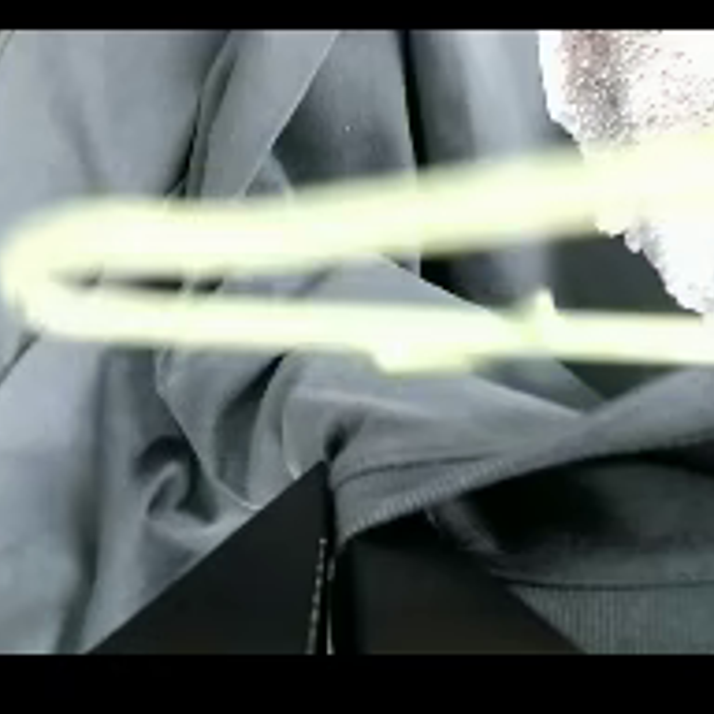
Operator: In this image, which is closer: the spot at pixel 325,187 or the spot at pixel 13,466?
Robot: the spot at pixel 13,466
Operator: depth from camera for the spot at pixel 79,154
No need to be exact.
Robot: 27 centimeters
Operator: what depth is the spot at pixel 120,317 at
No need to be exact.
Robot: 28 centimeters
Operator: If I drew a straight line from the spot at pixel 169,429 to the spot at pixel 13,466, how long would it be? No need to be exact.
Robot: 5 centimeters
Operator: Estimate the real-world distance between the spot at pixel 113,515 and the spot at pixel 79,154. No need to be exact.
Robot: 11 centimeters
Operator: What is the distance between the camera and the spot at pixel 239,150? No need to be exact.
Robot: 28 centimeters
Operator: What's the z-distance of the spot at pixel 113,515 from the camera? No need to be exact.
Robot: 28 centimeters
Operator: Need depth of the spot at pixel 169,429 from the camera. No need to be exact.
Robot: 28 centimeters
